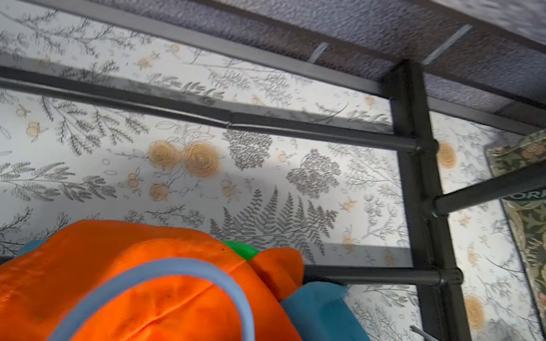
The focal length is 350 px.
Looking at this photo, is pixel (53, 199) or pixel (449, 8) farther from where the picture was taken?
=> Pixel (449, 8)
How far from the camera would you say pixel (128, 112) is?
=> About 359 millimeters
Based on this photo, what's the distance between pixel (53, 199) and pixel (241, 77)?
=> About 243 millimeters
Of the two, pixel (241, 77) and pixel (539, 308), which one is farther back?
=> Pixel (539, 308)
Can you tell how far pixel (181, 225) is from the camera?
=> About 346 millimeters
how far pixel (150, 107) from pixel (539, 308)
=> About 564 millimeters
